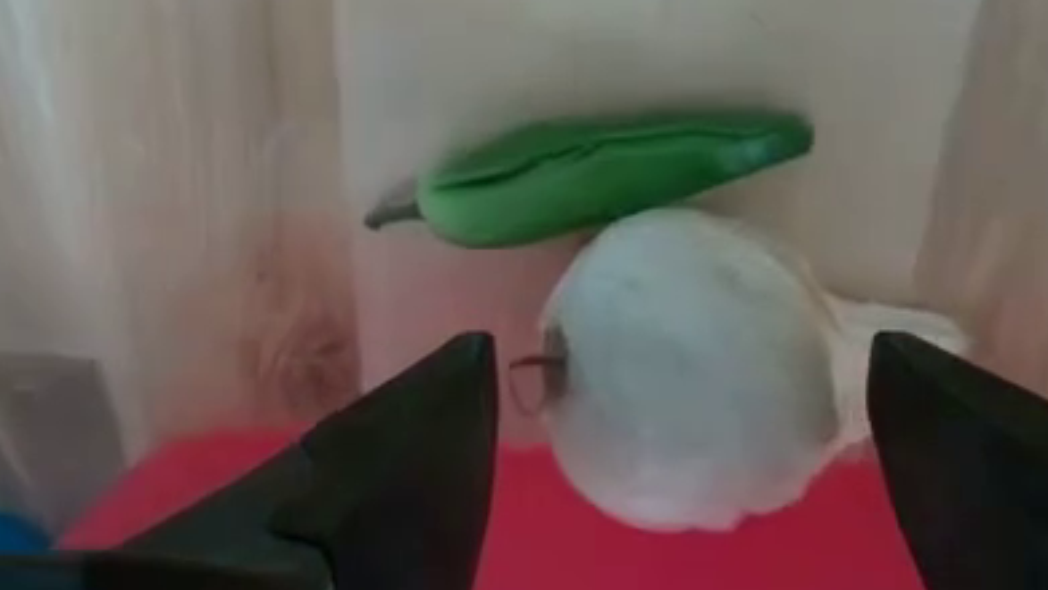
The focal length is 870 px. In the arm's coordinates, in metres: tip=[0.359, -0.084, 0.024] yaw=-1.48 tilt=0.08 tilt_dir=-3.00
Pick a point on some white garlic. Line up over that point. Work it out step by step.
White garlic: at (692, 366)
Spot straight below the gripper: (684, 378)
Gap right in the picture ≈ 0.000 m
Gap up in the picture ≈ 0.004 m
Picture right, in the arm's axes = (cos(yaw), sin(yaw)) = (cos(-1.48), sin(-1.48)) = (0.091, -0.996)
Picture up, in the arm's axes = (-sin(yaw), cos(yaw)) = (0.996, 0.091)
Move = gap right × picture right + gap up × picture up = 0.000 × (0.091, -0.996) + 0.004 × (0.996, 0.091) = (0.004, 0.000) m
New position = tip + move = (0.359, -0.084) + (0.004, 0.000) = (0.363, -0.084) m
Distance to move = √(0.004² + 0.000²) = 0.004 m
Lined up to begin with (within 0.02 m)? 0.004 < 0.02, so yes
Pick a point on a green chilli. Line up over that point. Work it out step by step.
Green chilli: at (596, 172)
Spot straight below the gripper: (684, 378)
Gap right in the picture ≈ -0.011 m
Gap up in the picture ≈ 0.022 m
Picture right, in the arm's axes = (cos(yaw), sin(yaw)) = (cos(-1.48), sin(-1.48)) = (0.091, -0.996)
Picture up, in the arm's axes = (-sin(yaw), cos(yaw)) = (0.996, 0.091)
Move = gap right × picture right + gap up × picture up = -0.011 × (0.091, -0.996) + 0.022 × (0.996, 0.091) = (0.021, 0.013) m
New position = tip + move = (0.359, -0.084) + (0.021, 0.013) = (0.380, -0.071) m
Distance to move = √(0.021² + 0.013²) = 0.025 m
Lined up to begin with (within 0.02 m)? 0.025 ≥ 0.02, so no
